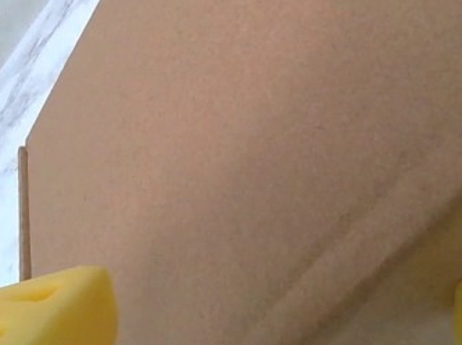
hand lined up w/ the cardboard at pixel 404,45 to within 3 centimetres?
no
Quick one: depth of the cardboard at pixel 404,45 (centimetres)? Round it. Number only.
9
